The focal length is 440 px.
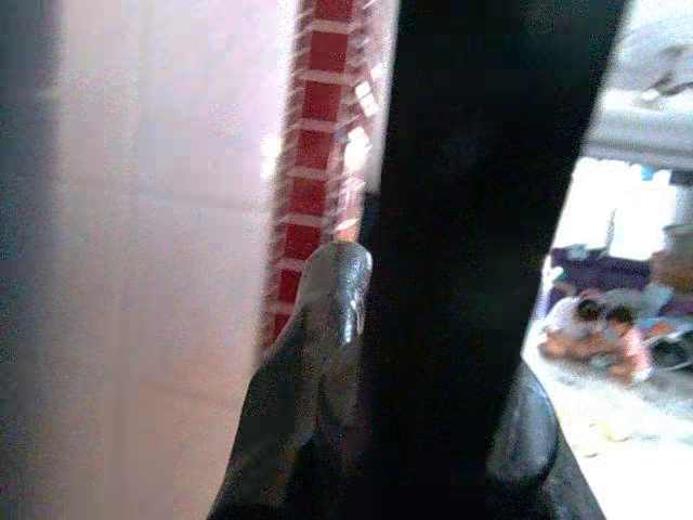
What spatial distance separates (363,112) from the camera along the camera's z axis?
473 millimetres

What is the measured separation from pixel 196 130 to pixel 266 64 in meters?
0.11

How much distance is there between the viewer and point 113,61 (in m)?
0.49

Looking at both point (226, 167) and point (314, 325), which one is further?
point (226, 167)

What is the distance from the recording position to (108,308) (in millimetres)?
547

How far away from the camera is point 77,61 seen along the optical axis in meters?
0.50

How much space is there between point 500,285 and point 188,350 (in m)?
0.54

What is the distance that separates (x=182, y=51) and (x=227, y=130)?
9.8 cm

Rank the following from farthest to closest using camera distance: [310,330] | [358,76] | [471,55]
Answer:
[358,76], [310,330], [471,55]

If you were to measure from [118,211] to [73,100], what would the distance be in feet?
0.45

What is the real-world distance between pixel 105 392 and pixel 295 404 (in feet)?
2.00

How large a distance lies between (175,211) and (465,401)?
51.2cm

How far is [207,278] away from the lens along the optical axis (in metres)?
0.52

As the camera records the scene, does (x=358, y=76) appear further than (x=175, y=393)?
No

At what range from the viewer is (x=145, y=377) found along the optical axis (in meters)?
0.55

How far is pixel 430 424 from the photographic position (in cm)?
5.4

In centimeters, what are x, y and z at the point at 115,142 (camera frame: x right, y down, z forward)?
(-27.5, -13.7, 50.9)

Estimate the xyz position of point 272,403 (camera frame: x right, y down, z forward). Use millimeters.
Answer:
(-12, 21, 65)

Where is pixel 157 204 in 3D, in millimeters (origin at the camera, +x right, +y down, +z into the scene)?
(-227, -65, 513)

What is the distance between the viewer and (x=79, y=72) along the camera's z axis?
1.640 feet

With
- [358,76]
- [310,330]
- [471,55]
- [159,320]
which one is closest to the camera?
[471,55]

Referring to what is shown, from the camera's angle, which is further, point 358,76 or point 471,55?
point 358,76

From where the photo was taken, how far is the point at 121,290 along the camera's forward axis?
54.0cm
